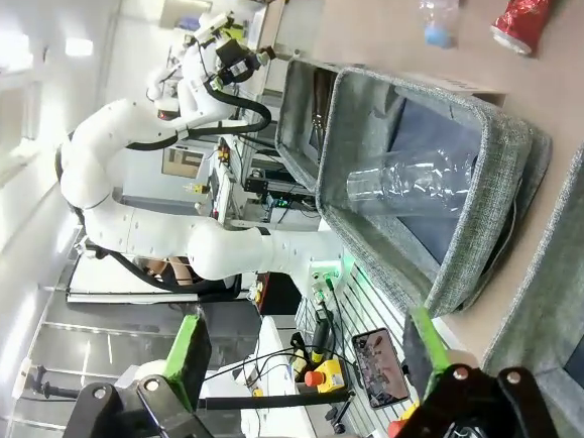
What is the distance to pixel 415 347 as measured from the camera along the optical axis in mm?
120

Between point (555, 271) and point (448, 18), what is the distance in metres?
0.357

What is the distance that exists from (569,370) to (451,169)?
0.784 feet

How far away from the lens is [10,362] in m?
2.108

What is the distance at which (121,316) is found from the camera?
3.344 m

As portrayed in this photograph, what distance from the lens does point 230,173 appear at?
107.10 inches

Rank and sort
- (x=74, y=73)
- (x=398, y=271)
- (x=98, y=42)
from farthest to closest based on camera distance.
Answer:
(x=98, y=42), (x=74, y=73), (x=398, y=271)

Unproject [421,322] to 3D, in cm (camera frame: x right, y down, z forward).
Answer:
(4.6, 3.7, 12.3)

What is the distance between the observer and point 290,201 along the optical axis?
2865 mm

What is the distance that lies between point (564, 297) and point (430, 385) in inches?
9.05

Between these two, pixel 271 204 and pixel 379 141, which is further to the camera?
pixel 271 204

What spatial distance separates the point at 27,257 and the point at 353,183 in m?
3.164

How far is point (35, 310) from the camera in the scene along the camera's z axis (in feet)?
8.764

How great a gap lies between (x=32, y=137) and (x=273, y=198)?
214.9 centimetres

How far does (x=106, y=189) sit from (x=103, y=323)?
10.010 ft

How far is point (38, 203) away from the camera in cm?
279.6

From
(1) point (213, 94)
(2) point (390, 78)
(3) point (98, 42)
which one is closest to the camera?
(2) point (390, 78)

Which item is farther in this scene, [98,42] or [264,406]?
[98,42]

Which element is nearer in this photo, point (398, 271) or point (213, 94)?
point (398, 271)

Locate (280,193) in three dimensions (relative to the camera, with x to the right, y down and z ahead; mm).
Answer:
(-84, -195, 2764)

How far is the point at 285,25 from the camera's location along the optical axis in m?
2.341

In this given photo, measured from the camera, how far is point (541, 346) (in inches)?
9.85

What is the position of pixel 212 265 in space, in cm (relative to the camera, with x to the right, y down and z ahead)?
(-18.7, 10.9, 83.7)
